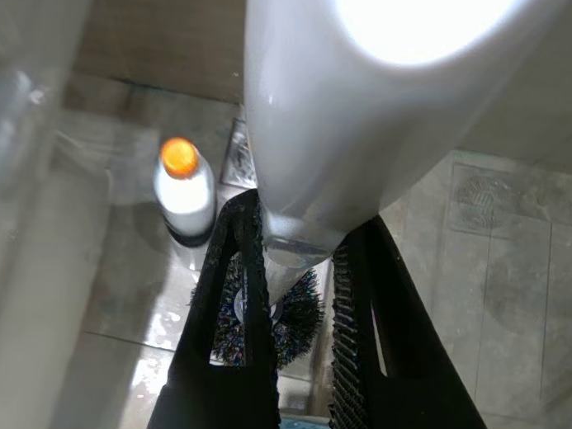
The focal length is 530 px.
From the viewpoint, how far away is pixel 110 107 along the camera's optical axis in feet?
2.547

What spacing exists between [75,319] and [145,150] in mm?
257

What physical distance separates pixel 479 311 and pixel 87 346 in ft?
1.696

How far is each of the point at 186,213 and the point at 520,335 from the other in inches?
18.85

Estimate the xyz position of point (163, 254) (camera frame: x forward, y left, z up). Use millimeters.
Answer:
(723, 169, -54)

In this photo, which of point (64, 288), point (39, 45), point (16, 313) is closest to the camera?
point (39, 45)

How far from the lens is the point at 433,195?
768 millimetres

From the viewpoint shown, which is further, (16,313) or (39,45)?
(16,313)

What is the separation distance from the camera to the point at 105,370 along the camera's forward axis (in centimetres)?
66.3

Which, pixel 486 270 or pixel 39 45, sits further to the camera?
pixel 486 270

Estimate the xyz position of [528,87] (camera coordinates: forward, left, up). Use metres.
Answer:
(0.631, -0.274, 0.144)

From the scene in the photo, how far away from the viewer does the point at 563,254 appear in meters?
0.761

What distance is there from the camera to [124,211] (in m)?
0.731

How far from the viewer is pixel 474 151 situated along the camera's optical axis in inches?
31.42

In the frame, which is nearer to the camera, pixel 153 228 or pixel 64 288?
pixel 64 288

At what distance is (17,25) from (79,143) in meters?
0.489

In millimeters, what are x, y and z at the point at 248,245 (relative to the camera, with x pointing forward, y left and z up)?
(111, 8, -6)

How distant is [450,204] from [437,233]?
0.162 feet

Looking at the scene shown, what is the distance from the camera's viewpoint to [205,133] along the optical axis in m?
0.775

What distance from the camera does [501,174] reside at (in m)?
0.792

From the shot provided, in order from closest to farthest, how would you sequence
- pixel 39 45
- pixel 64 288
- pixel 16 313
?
pixel 39 45
pixel 16 313
pixel 64 288

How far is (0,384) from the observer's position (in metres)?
0.477

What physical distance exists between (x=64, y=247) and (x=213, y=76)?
299 mm
